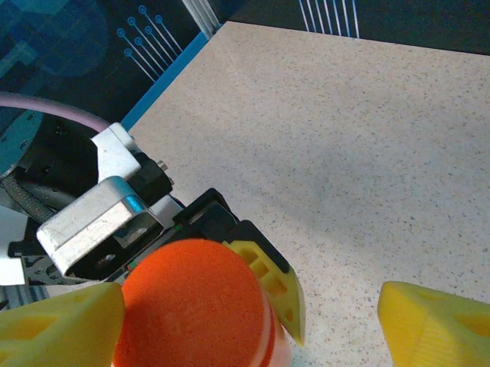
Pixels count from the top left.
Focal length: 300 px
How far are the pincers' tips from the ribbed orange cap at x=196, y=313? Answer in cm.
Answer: about 1.7 centimetres
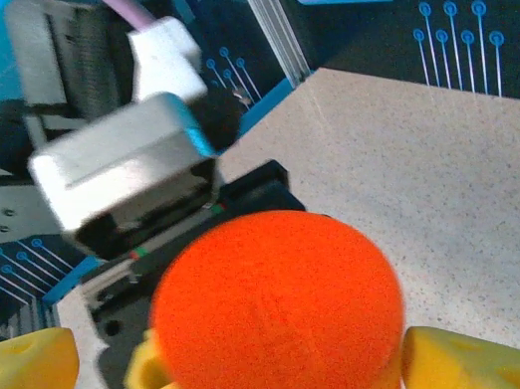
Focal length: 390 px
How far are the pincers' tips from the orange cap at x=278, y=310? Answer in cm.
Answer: about 2.3 centimetres
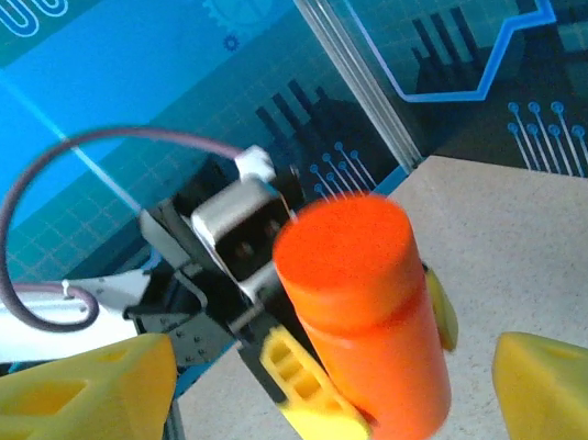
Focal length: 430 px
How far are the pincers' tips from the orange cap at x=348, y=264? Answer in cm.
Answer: about 5.2 centimetres
